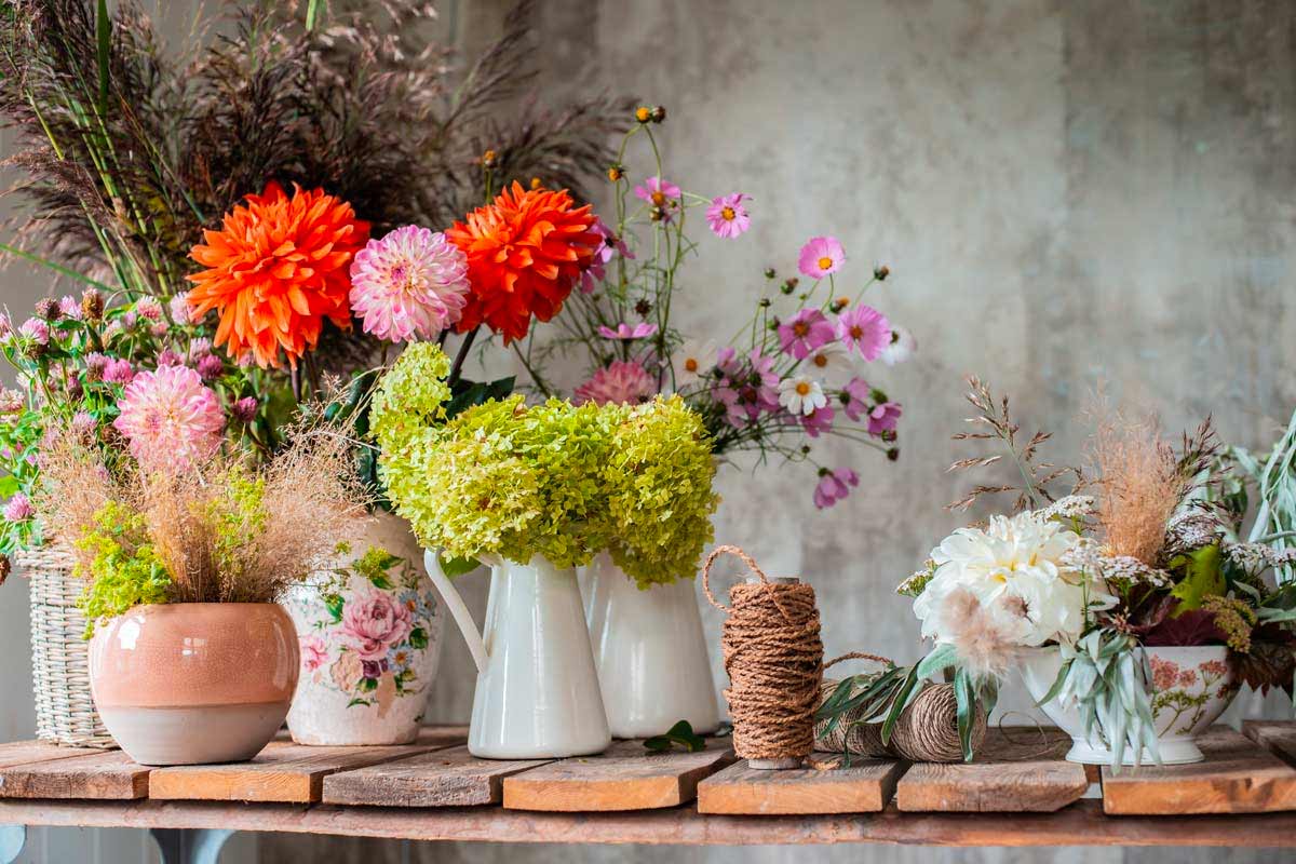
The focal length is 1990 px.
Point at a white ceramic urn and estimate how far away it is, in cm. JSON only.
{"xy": [1169, 694], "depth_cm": 156.9}
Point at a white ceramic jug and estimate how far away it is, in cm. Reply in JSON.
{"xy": [530, 663], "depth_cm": 171.7}
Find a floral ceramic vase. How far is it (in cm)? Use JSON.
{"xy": [367, 642], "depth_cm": 181.7}
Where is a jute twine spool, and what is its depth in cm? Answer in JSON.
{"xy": [770, 664], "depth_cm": 159.7}
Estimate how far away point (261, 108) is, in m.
1.912
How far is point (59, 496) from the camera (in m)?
1.678
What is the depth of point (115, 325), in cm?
184.0
